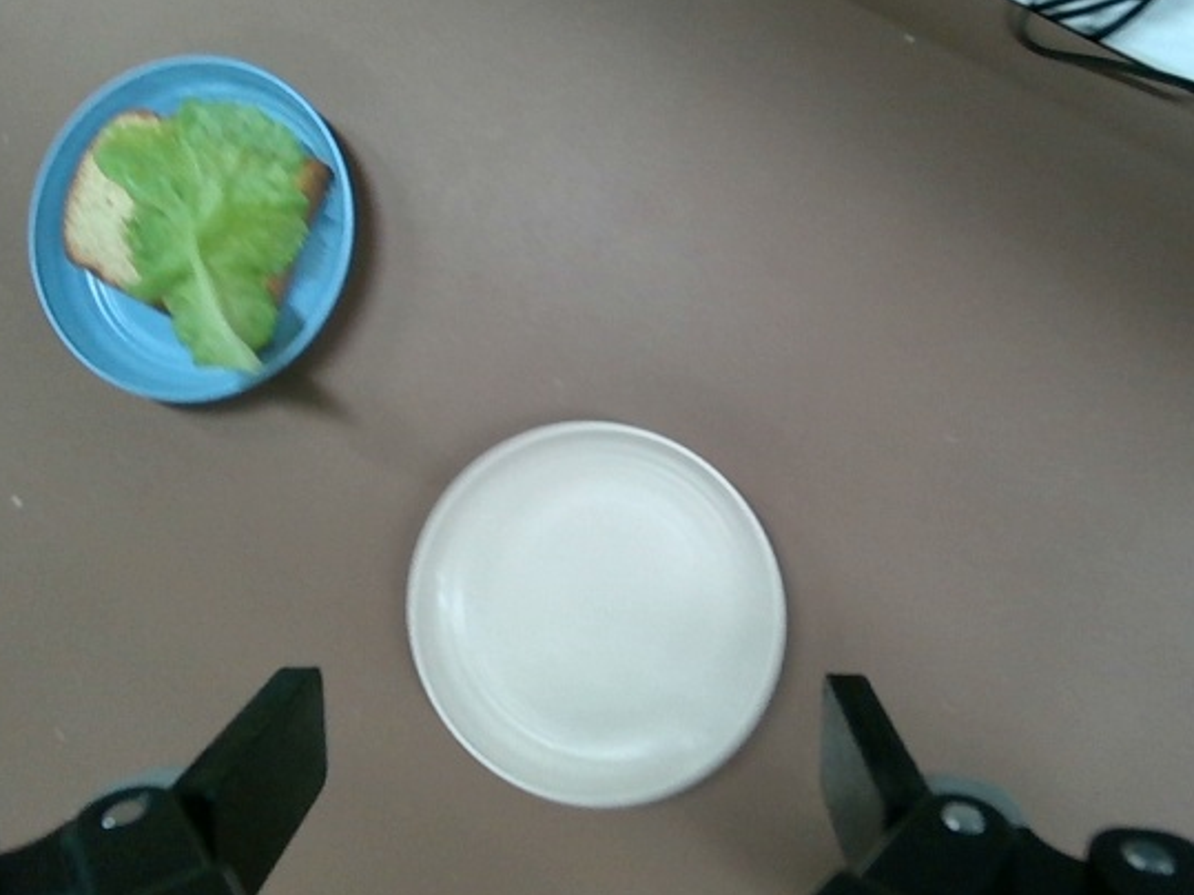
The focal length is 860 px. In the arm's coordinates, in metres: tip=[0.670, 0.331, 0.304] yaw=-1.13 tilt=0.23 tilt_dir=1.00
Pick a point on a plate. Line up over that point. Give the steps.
Plate: at (594, 610)
Where the gripper would land: (683, 536)
Error right in the picture ≈ -0.049 m
Error up in the picture ≈ -0.039 m
Picture right, in the arm's axes = (cos(yaw), sin(yaw)) = (cos(-1.13), sin(-1.13)) = (0.427, -0.904)
Picture up, in the arm's axes = (-sin(yaw), cos(yaw)) = (0.904, 0.427)
Move = error right · picture right + error up · picture up = -0.049 · (0.427, -0.904) + (-0.039) · (0.904, 0.427) = (-0.056, 0.028) m
Goal = tip + move = (0.670, 0.331) + (-0.056, 0.028) = (0.614, 0.359) m
Distance to move = √((-0.056)² + 0.028²) = 0.063 m
Already lined up (within 0.02 m)? 0.063 ≥ 0.02, so no
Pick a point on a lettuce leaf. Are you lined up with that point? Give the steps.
Lettuce leaf: at (204, 171)
Where the gripper would land: (683, 536)
Error right in the picture ≈ -0.253 m
Error up in the picture ≈ 0.202 m
Picture right, in the arm's axes = (cos(yaw), sin(yaw)) = (cos(-1.13), sin(-1.13)) = (0.427, -0.904)
Picture up, in the arm's axes = (-sin(yaw), cos(yaw)) = (0.904, 0.427)
Move = error right · picture right + error up · picture up = -0.253 · (0.427, -0.904) + 0.202 · (0.904, 0.427) = (0.075, 0.315) m
Goal = tip + move = (0.670, 0.331) + (0.075, 0.315) = (0.745, 0.646) m
Distance to move = √(0.075² + 0.315²) = 0.324 m
Lined up (within 0.02 m)? 0.324 ≥ 0.02, so no
